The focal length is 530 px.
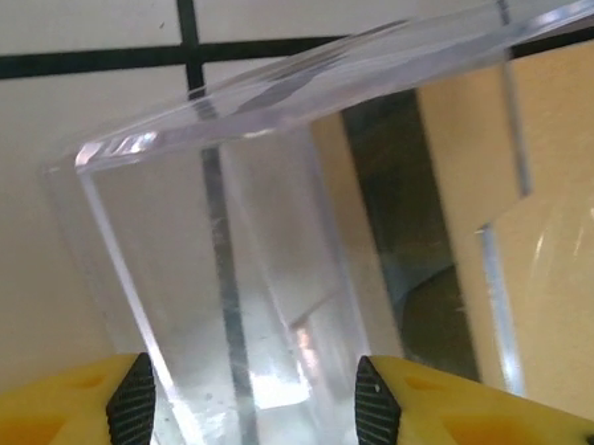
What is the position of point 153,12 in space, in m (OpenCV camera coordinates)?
(-0.027, -0.039, 0.093)

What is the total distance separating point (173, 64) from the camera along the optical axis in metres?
0.097

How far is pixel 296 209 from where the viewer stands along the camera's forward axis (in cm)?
11.5

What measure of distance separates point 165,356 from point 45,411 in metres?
0.033

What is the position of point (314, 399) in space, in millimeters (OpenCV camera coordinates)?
(4, 41, 125)

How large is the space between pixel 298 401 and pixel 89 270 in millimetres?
58

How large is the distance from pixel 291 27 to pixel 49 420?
87 millimetres

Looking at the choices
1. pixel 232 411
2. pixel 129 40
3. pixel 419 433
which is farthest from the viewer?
pixel 232 411

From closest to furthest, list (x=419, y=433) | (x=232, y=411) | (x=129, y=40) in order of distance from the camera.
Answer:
1. (x=419, y=433)
2. (x=129, y=40)
3. (x=232, y=411)

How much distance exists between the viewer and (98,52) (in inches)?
3.47

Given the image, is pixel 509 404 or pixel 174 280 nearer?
pixel 509 404

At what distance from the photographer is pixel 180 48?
97mm

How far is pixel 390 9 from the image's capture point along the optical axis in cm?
12.8

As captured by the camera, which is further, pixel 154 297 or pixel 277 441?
pixel 277 441

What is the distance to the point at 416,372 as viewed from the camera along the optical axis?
0.085 meters

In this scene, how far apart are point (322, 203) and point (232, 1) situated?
0.047 m

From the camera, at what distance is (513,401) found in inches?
2.99

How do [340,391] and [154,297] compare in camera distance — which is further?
[340,391]

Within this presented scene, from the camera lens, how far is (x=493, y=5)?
15.2 cm

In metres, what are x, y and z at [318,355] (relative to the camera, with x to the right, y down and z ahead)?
(0.005, 0.030, 0.124)

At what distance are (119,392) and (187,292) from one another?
0.099 ft

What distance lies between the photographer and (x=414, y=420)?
70 mm

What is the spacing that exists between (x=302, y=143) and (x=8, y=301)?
0.065 metres
